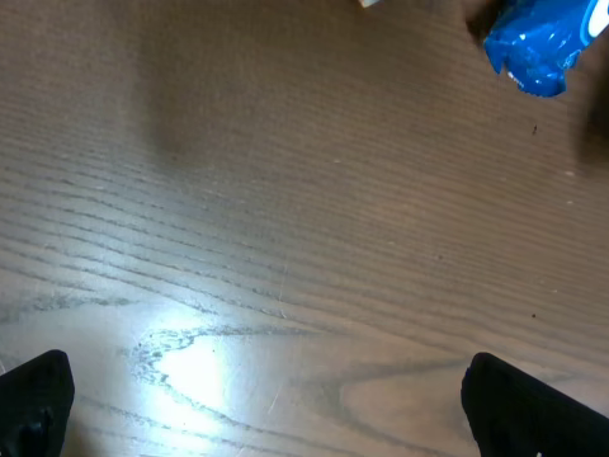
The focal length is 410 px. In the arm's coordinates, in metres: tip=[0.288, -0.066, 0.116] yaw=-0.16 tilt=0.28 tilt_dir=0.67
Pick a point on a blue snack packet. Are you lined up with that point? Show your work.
Blue snack packet: pixel (548, 46)
Spot straight below the gripper: (218, 234)
Gap right in the picture ≈ 0.146 m
Gap up in the picture ≈ 0.091 m
Picture right, in the arm's axes = (cos(yaw), sin(yaw)) = (cos(-0.16), sin(-0.16)) = (0.987, -0.159)
Picture up, in the arm's axes = (-sin(yaw), cos(yaw)) = (0.159, 0.987)
Move = gap right × picture right + gap up × picture up = 0.146 × (0.987, -0.159) + 0.091 × (0.159, 0.987) = (0.159, 0.067) m
New position = tip + move = (0.288, -0.066) + (0.159, 0.067) = (0.447, 0.001) m
Distance to move = √(0.159² + 0.067²) = 0.173 m
Lined up (within 0.02 m)? 0.173 ≥ 0.02, so no
